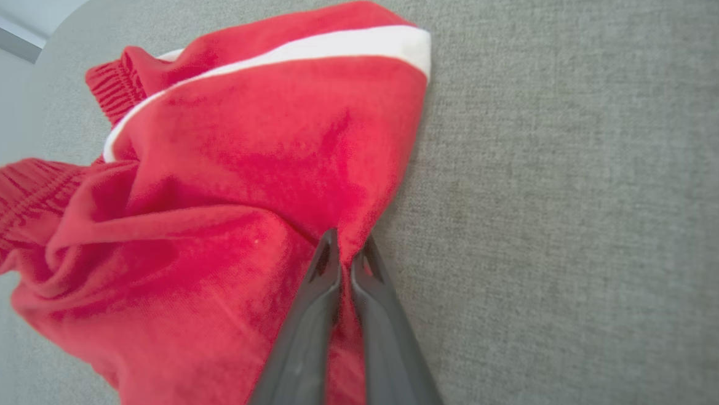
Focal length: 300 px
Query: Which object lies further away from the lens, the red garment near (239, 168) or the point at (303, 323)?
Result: the red garment near (239, 168)
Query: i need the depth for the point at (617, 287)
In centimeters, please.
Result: approximately 7.7 cm
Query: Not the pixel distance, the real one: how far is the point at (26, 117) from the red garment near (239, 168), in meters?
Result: approximately 0.364 m
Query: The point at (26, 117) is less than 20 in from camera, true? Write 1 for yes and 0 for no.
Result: 1
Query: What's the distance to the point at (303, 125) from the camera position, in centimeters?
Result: approximately 10.0 cm
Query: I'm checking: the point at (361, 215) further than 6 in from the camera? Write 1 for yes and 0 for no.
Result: 0
